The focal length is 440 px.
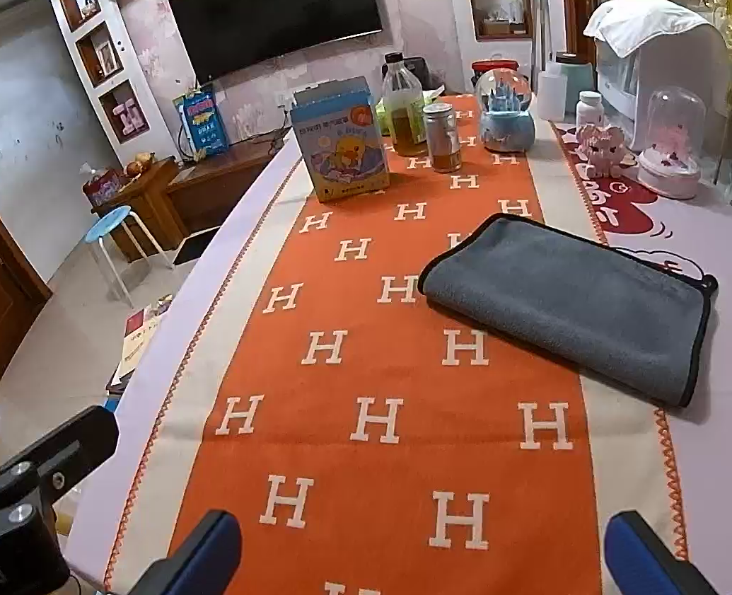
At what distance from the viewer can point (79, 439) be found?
11.4 cm

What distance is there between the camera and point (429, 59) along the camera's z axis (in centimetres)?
208.7

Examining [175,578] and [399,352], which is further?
[399,352]

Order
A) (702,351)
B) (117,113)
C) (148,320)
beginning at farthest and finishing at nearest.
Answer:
(117,113)
(148,320)
(702,351)

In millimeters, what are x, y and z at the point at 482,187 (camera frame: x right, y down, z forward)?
(175, -176, 647)

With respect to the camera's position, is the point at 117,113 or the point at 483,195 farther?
the point at 117,113

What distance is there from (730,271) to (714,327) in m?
0.123

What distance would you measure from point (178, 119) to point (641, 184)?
2.714 m

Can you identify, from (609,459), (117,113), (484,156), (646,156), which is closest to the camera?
(609,459)

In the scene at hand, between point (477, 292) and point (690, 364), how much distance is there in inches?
8.82

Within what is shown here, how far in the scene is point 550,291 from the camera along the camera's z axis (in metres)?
0.435

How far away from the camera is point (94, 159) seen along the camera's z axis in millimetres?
2800

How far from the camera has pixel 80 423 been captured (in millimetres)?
117

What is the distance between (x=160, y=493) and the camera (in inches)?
14.99

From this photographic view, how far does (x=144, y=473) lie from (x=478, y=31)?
2.292 meters

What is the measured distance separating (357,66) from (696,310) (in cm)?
229.6

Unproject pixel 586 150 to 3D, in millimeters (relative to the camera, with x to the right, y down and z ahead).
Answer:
(338, -253, 605)

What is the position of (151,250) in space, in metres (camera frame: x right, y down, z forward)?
(-1.391, -0.363, 2.575)

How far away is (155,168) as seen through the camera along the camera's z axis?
2460mm

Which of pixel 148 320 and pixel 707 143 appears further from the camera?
pixel 148 320

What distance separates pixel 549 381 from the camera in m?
0.363

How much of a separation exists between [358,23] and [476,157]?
1.762 m

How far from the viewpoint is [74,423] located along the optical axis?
115 mm
